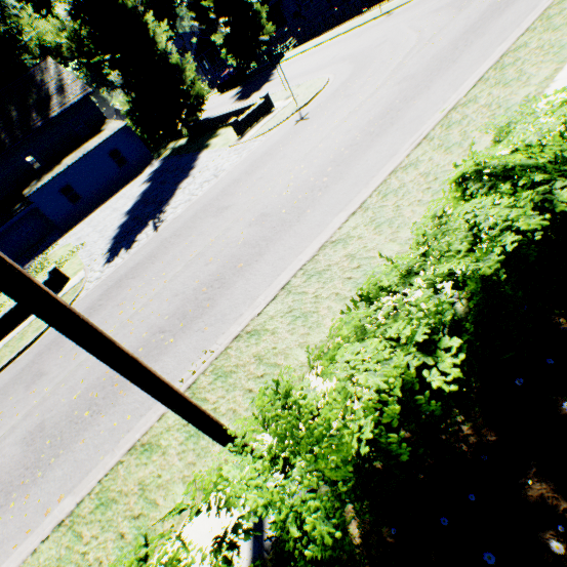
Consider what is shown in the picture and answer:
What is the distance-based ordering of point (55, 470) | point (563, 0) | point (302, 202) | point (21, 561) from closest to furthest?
point (21, 561) → point (55, 470) → point (302, 202) → point (563, 0)

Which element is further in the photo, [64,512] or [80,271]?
[80,271]

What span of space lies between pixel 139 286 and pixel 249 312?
5496 millimetres

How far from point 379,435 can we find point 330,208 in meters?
6.75

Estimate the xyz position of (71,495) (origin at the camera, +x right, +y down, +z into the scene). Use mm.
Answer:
(-3841, 3835, 5738)

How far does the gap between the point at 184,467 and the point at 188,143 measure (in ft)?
87.3

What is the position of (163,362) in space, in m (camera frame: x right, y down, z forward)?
(-2.69, 1.77, 7.21)

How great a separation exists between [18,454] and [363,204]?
9878 millimetres

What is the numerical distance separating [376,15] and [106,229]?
23.8m

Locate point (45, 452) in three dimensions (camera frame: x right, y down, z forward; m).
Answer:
(-5.23, 3.71, 6.95)

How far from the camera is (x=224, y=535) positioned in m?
3.21

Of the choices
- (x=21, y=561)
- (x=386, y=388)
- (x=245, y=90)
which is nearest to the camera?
(x=386, y=388)

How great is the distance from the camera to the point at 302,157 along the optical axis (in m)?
11.8

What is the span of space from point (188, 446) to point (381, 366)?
388 cm

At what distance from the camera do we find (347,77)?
53.8ft

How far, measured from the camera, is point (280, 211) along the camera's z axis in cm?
963

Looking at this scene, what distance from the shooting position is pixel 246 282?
7.88m

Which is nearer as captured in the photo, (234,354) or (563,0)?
(234,354)

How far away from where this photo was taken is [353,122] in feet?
38.6

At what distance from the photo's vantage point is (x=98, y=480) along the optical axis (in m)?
5.52

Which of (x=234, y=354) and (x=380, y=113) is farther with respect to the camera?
(x=380, y=113)

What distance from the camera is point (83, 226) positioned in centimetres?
2368

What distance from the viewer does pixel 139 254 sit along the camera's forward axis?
13.0 meters
